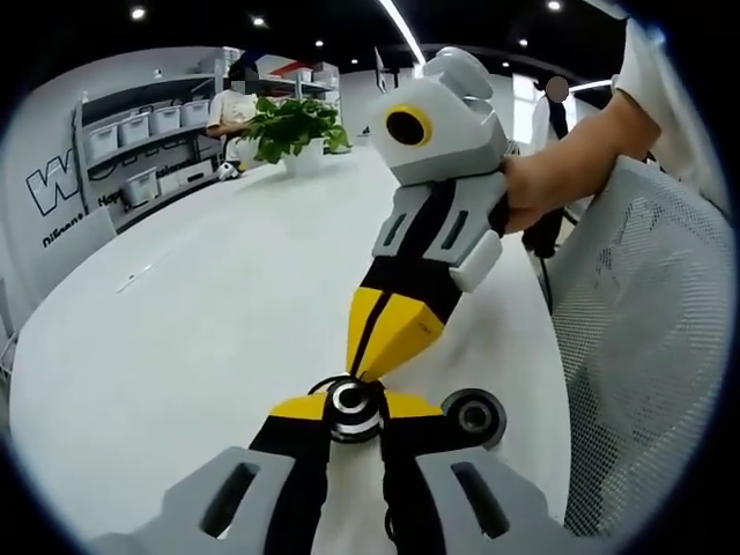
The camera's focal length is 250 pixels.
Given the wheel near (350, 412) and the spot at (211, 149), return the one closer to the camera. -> wheel near (350, 412)
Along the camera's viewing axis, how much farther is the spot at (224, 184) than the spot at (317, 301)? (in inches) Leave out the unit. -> 27.1
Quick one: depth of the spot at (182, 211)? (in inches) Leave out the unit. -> 24.7
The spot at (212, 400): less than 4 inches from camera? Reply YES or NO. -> NO
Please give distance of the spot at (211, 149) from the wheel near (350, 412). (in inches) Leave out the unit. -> 118.5
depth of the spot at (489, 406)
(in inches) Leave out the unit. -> 4.4
